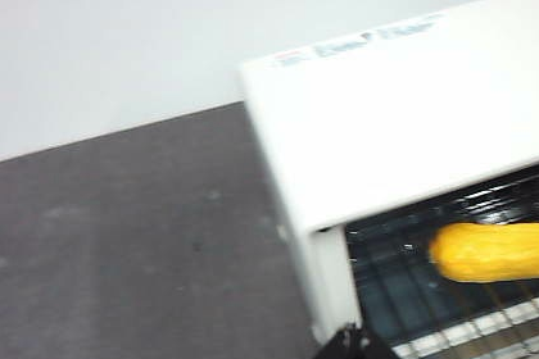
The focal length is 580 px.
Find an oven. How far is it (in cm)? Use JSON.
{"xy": [488, 83], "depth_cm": 38.0}
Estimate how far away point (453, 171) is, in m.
0.320
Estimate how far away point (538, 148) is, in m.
0.325
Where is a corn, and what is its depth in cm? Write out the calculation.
Pixel: (529, 250)
Edges: (529, 223), (529, 278)
Size in pixels = 278 − 223 = 55 px
Actual size ≈ 3.8 cm
Depth = focal length × actual size ÷ size in pixels = 580 × 3.8 ÷ 55 = 40.1 cm
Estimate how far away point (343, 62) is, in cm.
43.2
